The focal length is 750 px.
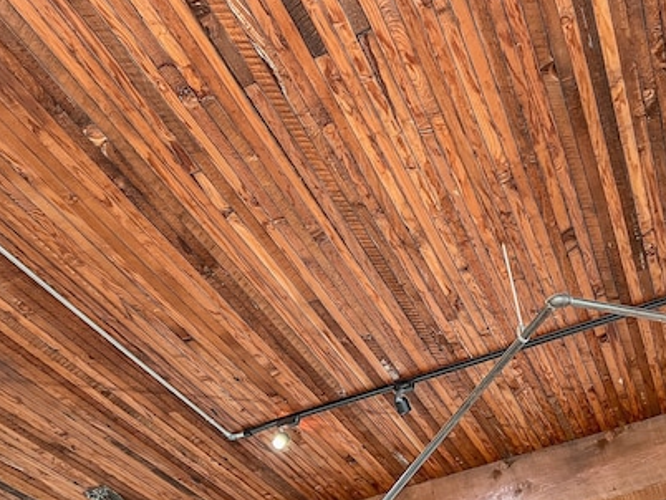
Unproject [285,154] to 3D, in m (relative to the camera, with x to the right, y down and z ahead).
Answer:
(-0.17, -0.35, 2.82)

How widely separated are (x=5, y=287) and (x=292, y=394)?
1475 millimetres

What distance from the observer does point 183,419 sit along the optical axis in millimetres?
4057

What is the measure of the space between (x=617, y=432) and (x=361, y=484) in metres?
1.59

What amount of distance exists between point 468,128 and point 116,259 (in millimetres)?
1527

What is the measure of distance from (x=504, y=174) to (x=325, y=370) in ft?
4.69

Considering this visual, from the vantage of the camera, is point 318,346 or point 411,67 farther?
point 318,346

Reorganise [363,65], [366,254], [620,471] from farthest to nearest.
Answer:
1. [620,471]
2. [366,254]
3. [363,65]

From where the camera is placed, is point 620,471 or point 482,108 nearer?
point 482,108

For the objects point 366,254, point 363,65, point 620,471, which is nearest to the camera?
point 363,65

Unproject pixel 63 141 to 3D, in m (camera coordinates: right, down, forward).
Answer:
(-0.95, -0.38, 2.75)

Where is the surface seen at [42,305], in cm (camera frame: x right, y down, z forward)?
(-128, 25, 337)

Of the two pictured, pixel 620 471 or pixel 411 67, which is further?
pixel 620 471

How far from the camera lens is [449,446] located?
437 cm

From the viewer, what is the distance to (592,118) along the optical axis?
2.78 metres

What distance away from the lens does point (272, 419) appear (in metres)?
4.08

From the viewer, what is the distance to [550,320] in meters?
3.56

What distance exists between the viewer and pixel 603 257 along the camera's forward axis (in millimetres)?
3291

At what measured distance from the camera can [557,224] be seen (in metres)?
3.14

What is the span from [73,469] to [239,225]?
86.0 inches

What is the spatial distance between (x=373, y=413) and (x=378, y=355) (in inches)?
20.3

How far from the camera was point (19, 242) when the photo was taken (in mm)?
3077

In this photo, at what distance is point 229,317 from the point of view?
3.46 meters
